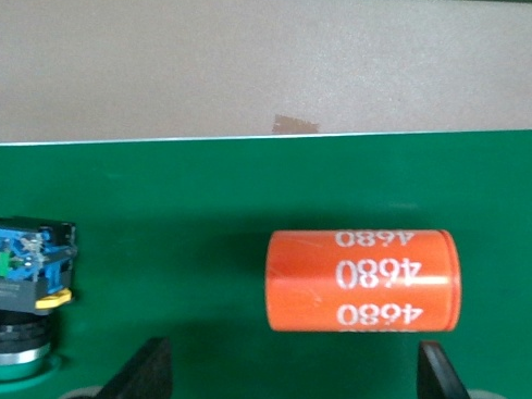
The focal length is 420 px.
Query: Distance of the orange cylinder near x=361, y=281 from the gripper fingertips?
A. 0.038 m
B. 0.155 m
C. 0.076 m
D. 0.018 m
Result: A. 0.038 m
